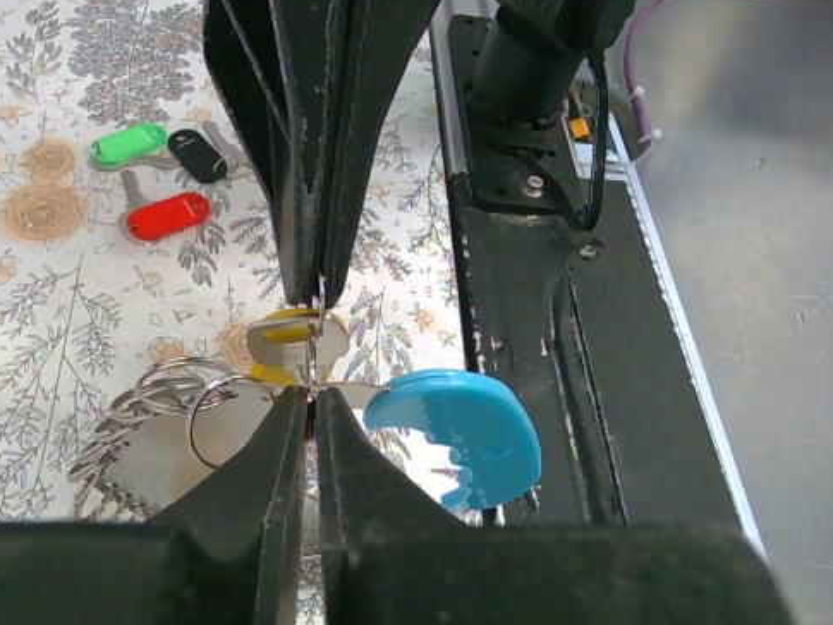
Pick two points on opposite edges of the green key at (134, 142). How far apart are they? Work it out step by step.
Real span: about 4.8 cm
Opposite edges: (94, 158), (166, 130)
Span in the image = sqrt((166 - 94)^2 + (158 - 130)^2) = 77 px
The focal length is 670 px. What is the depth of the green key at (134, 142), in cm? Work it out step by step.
Distance = focal length * real span / span in the image = 670 * 4.8 / 77 = 41.8 cm
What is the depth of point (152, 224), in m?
0.366
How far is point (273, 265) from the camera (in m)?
0.367
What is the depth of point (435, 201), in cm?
41.1
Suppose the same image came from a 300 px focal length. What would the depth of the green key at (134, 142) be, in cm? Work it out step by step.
Distance = focal length * real span / span in the image = 300 * 4.8 / 77 = 18.7 cm
